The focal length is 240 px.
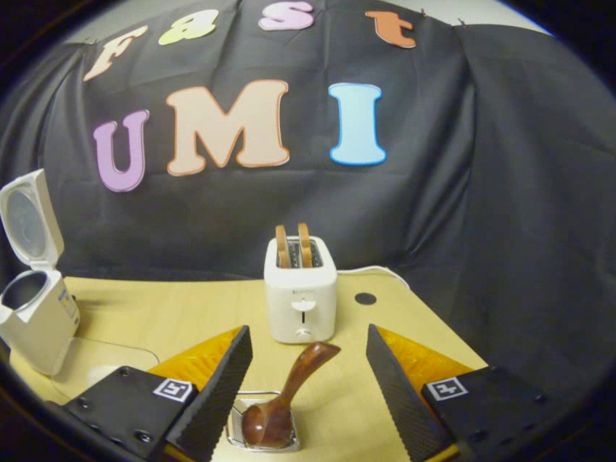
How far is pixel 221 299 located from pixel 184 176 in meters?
0.426

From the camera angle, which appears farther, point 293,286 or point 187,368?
point 293,286

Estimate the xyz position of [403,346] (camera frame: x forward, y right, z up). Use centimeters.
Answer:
(10.5, 5.2, -7.2)

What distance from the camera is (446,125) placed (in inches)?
23.94

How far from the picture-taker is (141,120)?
525mm

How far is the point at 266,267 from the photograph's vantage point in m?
0.400

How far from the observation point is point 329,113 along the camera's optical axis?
62.0 centimetres

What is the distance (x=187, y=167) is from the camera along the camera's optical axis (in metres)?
0.614

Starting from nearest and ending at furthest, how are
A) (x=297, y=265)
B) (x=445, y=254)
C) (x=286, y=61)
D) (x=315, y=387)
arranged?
(x=315, y=387) < (x=297, y=265) < (x=286, y=61) < (x=445, y=254)

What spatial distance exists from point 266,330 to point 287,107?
2.206 feet

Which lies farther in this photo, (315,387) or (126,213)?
(126,213)

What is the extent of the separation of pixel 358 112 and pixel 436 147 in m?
0.283

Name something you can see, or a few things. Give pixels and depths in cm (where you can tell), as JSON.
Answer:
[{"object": "wooden spoon", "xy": [284, 397], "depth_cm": 18.3}, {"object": "white toaster", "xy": [300, 292], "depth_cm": 35.1}, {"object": "cooker", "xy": [33, 311]}, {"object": "white cable", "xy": [376, 267]}, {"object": "wire chopstick holder", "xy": [236, 427]}]

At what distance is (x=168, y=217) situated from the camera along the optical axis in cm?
65.2

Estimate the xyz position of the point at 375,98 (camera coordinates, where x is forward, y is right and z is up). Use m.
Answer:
(0.606, 0.211, 0.481)

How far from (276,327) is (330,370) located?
132 mm

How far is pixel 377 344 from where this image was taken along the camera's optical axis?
0.115 meters

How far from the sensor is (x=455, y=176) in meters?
0.645
